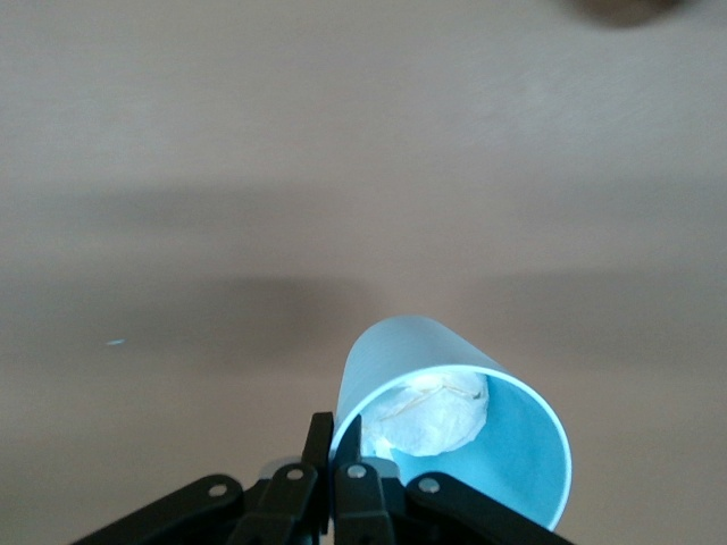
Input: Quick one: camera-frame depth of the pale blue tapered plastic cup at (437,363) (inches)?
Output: 5.6 in or so.
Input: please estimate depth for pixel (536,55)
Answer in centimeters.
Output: Depth: 28.4 cm.
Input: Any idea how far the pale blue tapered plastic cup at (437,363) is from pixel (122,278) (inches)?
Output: It comes to 10.9 in.
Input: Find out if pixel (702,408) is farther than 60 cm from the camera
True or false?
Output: False.
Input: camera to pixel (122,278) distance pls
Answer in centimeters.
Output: Looks like 32.7 cm.
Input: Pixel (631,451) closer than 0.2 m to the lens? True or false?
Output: False.
